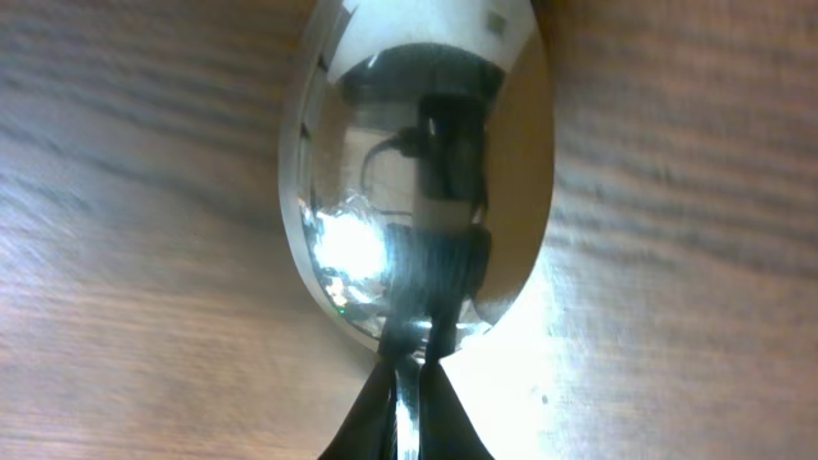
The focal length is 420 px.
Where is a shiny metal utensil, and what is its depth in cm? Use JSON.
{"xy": [416, 155], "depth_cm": 6.9}
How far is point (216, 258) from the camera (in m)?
0.082
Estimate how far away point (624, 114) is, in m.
0.067
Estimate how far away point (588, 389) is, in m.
0.099
